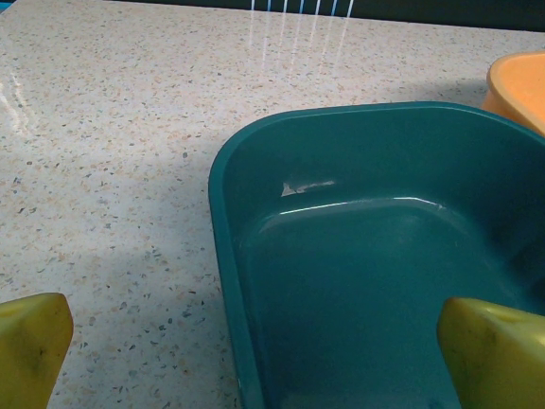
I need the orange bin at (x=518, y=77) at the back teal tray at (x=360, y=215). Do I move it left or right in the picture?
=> left
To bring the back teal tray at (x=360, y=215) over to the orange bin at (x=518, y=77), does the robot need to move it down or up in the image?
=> up
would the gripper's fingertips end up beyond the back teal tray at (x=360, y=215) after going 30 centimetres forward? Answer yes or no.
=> yes
